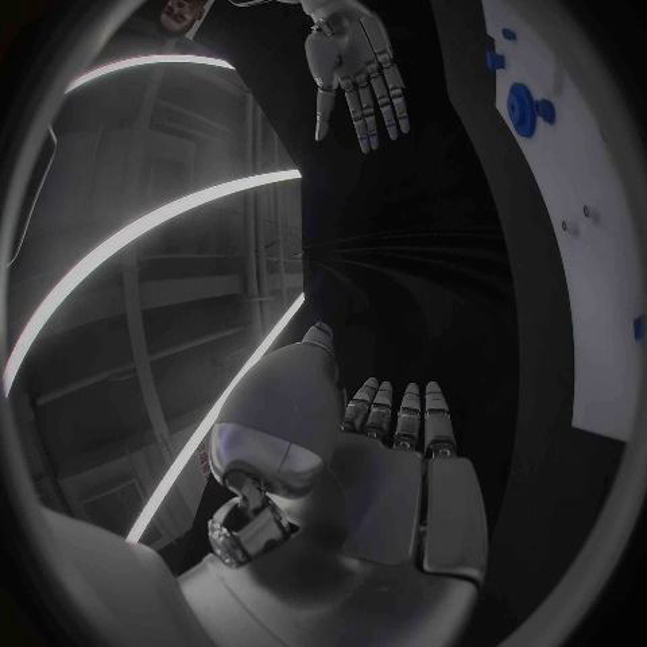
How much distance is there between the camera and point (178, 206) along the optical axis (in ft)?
3.46

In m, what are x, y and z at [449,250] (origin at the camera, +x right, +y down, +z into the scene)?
(0.603, -0.291, 0.755)

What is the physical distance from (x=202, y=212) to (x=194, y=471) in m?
2.61

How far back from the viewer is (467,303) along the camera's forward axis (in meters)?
0.63

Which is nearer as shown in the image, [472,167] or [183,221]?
[472,167]

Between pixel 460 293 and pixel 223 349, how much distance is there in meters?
2.66

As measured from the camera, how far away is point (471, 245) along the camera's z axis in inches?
27.55

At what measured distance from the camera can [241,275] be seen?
2.24 m

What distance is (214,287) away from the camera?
1951mm

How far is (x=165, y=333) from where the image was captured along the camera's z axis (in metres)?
1.65

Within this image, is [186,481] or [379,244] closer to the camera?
[379,244]

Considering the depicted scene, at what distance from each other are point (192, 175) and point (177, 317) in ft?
4.95

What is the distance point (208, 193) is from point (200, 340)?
1.33 metres

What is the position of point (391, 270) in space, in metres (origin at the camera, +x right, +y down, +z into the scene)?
(0.337, -0.224, 0.906)

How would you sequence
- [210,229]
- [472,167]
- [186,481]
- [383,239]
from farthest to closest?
[210,229] > [186,481] > [383,239] > [472,167]

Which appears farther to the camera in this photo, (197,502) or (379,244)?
(197,502)

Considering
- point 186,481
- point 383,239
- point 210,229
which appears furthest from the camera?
point 210,229

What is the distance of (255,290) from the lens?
2.19m

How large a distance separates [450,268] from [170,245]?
8.551 feet

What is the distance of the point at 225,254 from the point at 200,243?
371 mm

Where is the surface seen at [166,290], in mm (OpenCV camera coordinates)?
(-1701, -284, 1492)

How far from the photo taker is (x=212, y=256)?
2036mm

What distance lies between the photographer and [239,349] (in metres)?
2.47
